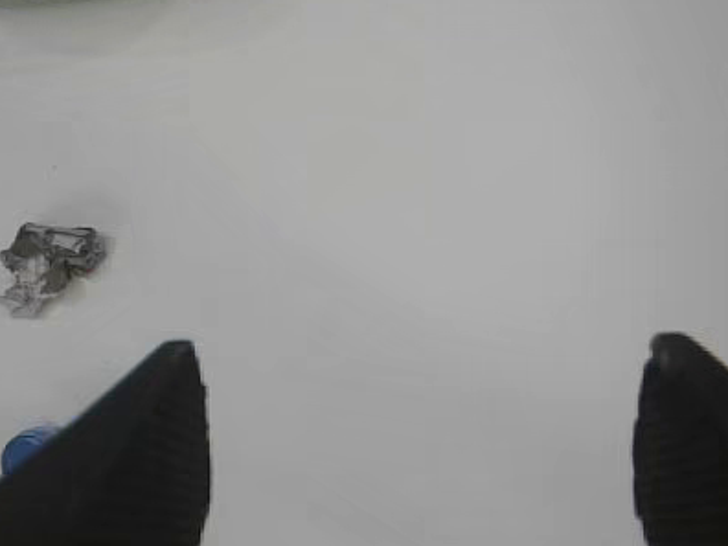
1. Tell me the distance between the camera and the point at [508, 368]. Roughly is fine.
Maybe 44 cm.
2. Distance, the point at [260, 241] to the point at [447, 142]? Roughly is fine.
That's roughly 11 cm.
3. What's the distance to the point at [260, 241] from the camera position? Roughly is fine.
Its depth is about 44 cm.
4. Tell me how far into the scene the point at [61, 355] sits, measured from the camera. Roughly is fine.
I'd say 43 cm.
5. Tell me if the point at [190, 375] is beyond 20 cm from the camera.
No
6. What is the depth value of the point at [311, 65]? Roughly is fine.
That's 46 cm.
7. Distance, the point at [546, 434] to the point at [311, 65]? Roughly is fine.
They're about 22 cm apart.
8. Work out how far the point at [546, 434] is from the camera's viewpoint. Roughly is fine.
Depth: 43 cm.
